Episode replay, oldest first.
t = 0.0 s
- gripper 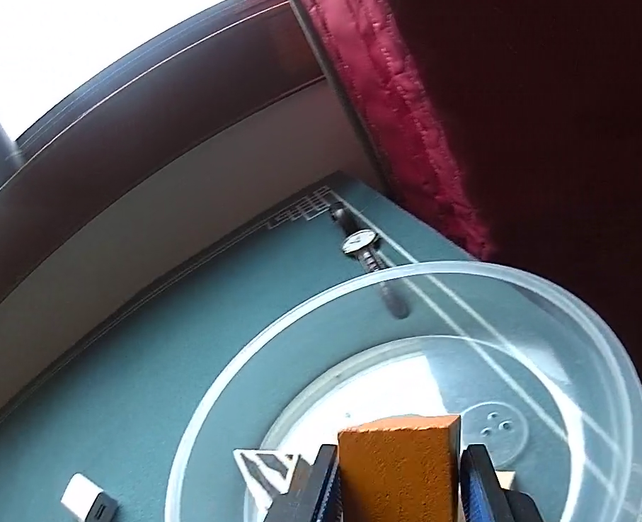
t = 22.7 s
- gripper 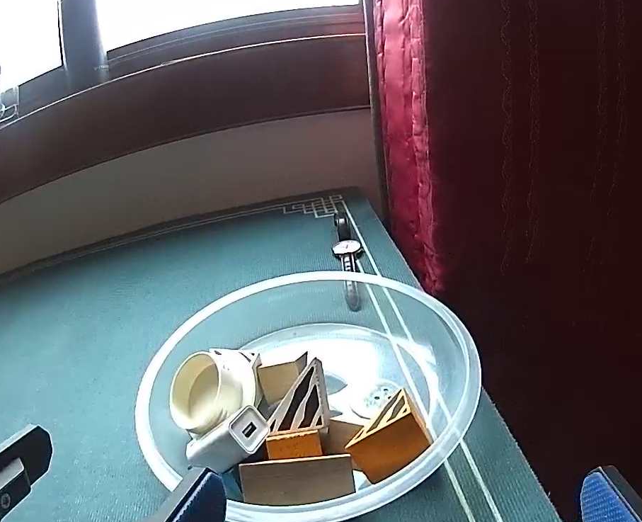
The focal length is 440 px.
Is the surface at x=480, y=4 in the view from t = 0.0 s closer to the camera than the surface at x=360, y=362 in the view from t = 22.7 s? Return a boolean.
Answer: True
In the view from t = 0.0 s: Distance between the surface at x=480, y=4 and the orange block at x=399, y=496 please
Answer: Around 292 mm
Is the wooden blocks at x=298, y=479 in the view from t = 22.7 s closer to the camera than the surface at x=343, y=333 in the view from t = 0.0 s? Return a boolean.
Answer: True
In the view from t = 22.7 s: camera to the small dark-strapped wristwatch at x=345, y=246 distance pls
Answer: Around 468 mm
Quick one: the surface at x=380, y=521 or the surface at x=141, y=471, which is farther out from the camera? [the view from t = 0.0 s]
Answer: The surface at x=141, y=471
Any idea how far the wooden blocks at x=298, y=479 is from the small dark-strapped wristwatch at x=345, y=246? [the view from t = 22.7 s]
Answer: Around 297 mm
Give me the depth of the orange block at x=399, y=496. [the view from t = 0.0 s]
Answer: Around 93 mm
